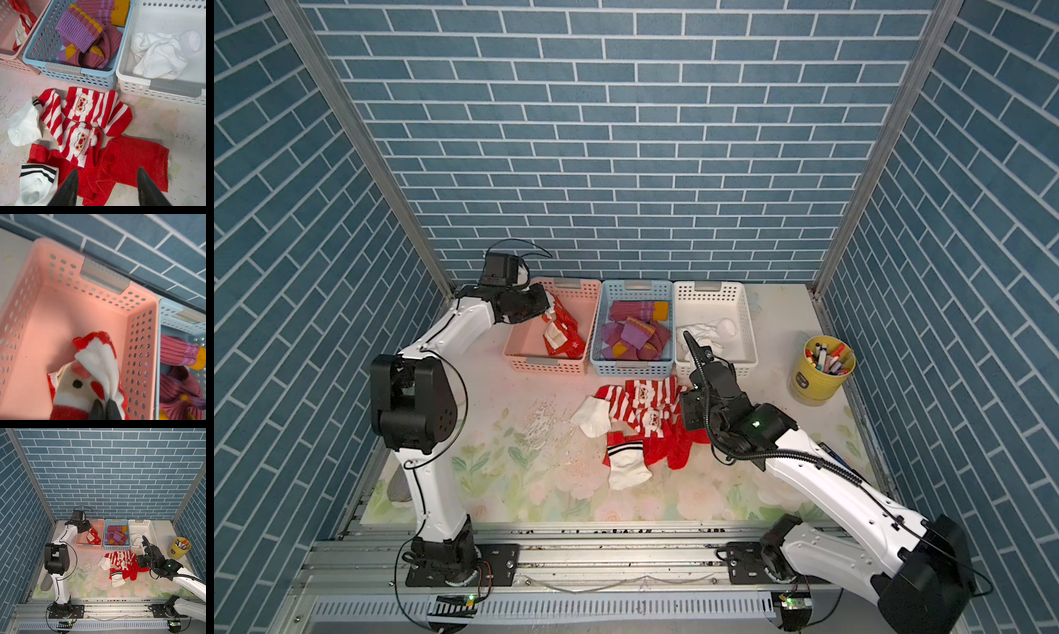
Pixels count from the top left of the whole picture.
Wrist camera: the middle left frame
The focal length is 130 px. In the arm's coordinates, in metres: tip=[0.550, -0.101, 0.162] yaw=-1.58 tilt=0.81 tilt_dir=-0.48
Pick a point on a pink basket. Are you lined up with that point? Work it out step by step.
Pink basket: pixel (62, 272)
Spot straight below the gripper: (67, 377)
Gap right in the image ≈ -0.025 m
Gap up in the image ≈ 0.156 m
Image right, in the arm's axes = (cos(yaw), sin(yaw)) = (cos(-1.58), sin(-1.58)) = (-0.009, -1.000)
Image up, in the arm's axes = (-sin(yaw), cos(yaw)) = (1.000, -0.009)
Move = gap right × image right + gap up × image up = -0.025 × (-0.009, -1.000) + 0.156 × (1.000, -0.009) = (0.156, 0.024) m
Goal = tip + move = (0.550, -0.101) + (0.156, 0.024) = (0.706, -0.077) m
Length of the move = √(0.156² + 0.024²) = 0.158 m
Lined up (within 0.02 m)? 0.158 ≥ 0.02, so no
